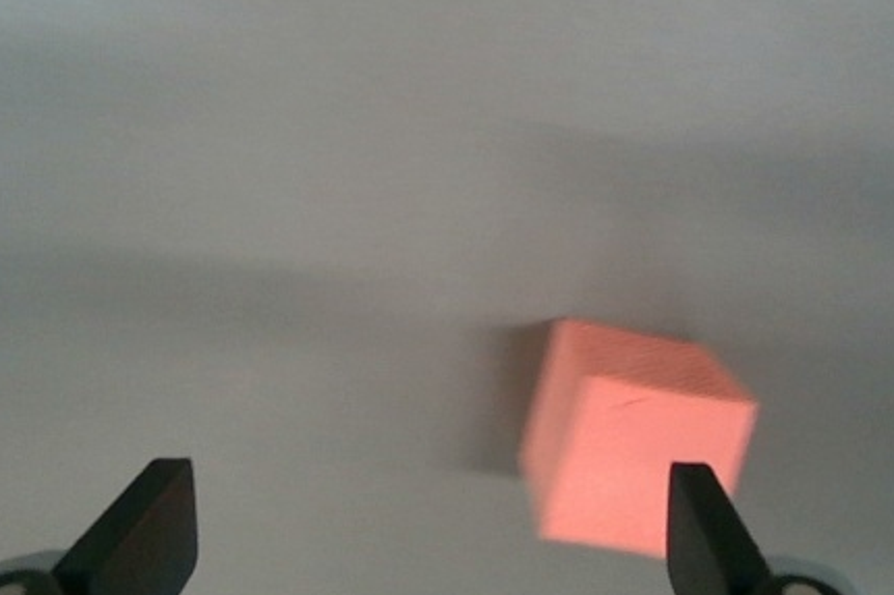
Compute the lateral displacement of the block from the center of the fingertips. 5.9 cm right
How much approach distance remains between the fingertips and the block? 10.2 cm
